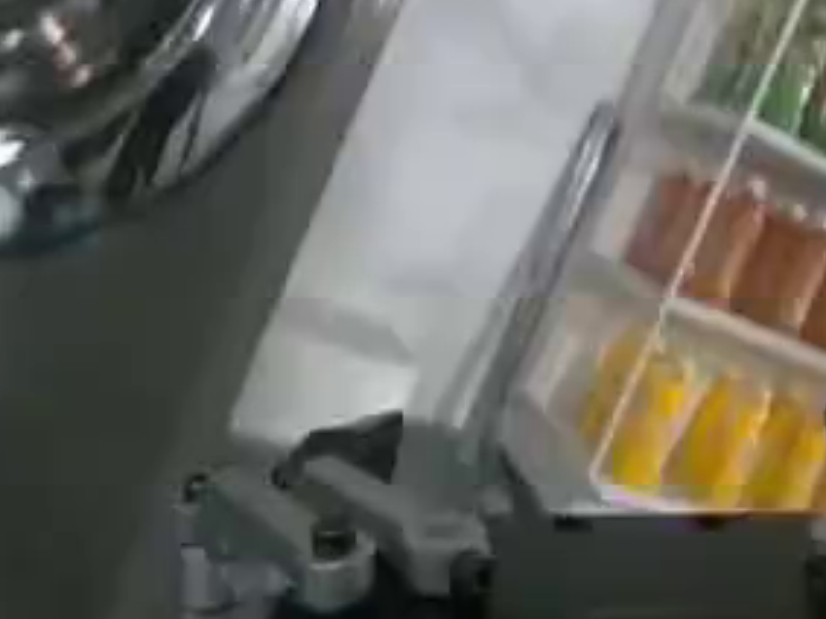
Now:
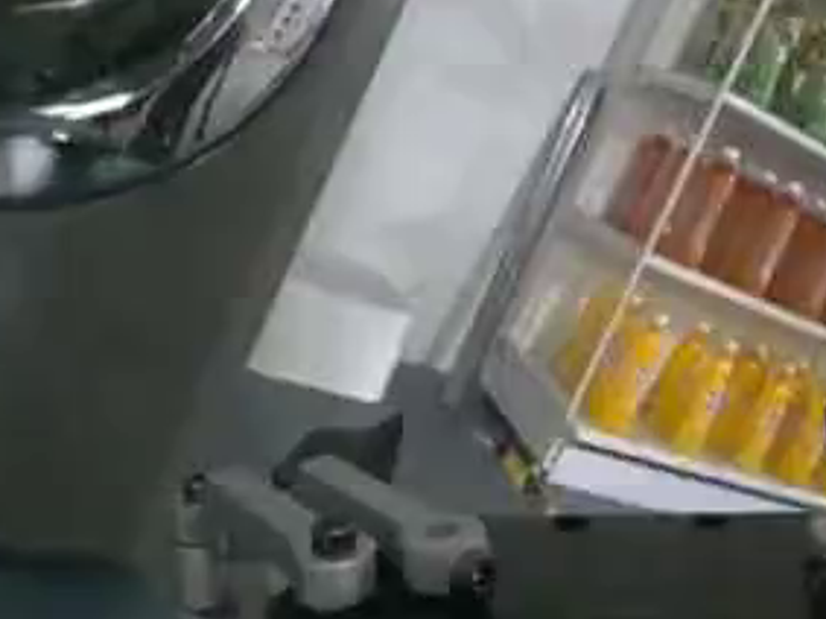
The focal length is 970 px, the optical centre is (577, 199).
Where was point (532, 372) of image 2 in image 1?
[552, 427]
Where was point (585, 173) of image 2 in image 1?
[602, 213]
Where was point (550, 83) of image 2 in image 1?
[561, 118]
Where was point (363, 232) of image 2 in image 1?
[364, 280]
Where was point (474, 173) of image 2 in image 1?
[485, 216]
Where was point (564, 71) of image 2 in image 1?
[576, 106]
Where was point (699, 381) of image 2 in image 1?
[730, 432]
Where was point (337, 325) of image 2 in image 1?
[338, 382]
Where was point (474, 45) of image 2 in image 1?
[482, 80]
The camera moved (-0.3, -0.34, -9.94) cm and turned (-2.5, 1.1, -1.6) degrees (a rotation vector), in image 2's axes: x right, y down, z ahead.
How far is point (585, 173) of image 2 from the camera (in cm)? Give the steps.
In image 1: (602, 213)
Lens distortion: small
With the camera's turn undone = (602, 213) rotated by (2.5, -1.1, 1.6) degrees = (584, 171)
Shift in y = 171 − 173 = -2 px, too small to triangulate
Estimated depth ≈ 184.5 cm
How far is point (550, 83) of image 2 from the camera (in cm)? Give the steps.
In image 1: (561, 118)
Lens distortion: small
With the camera's turn undone = (561, 118) rotated by (2.5, -1.1, 1.6) degrees = (545, 74)
Shift in y = 74 − 83 = -9 px, too small to triangulate
Estimated depth ≈ 181.4 cm
